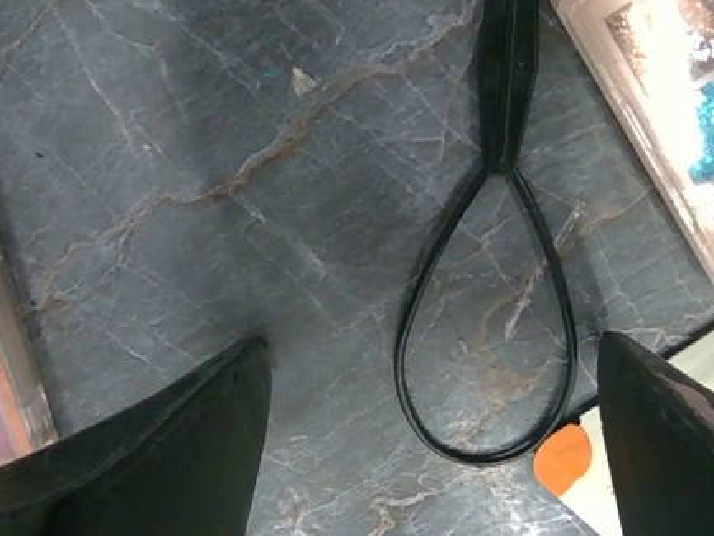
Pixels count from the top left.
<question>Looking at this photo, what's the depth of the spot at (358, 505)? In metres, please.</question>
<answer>The camera is 0.176 m from the spot at (358, 505).</answer>
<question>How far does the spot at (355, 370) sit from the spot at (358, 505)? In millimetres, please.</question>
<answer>Straight line: 42 mm.</answer>
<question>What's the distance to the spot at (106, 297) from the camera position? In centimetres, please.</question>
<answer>Looks like 15.0 cm.</answer>
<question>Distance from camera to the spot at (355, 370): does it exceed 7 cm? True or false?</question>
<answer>True</answer>
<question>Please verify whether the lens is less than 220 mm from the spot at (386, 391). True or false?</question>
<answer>True</answer>
